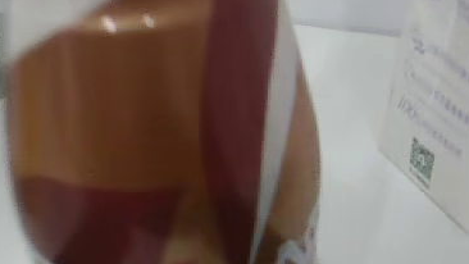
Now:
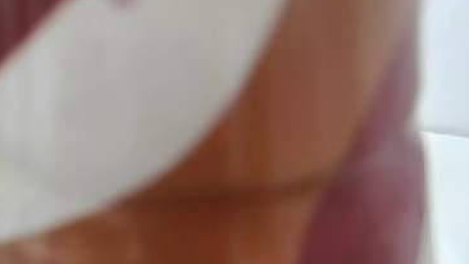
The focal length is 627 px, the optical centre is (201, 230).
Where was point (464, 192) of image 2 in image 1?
[372, 76]
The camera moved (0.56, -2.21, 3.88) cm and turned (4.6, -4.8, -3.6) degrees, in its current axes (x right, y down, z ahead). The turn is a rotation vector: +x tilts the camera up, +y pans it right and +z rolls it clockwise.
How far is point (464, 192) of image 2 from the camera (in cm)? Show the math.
Same point in image 1: (372, 76)
Lens distortion: small
Corrected for the turn = (372, 76) rotated by (-4.6, 4.8, 3.6) degrees = (435, 138)
Parallax in y = 138 - 192 = -54 px
Pixels from centre = 138 - 230 = -92 px
Depth = (focal length · move down - pixels from centre · move ahead) / parallax = (627 · (-2.21) - (-92) · 3.88) / (-54) = (-1385.67 - (-356.96)) / (-54) = -1028.71 / (-54) = 19.1 cm
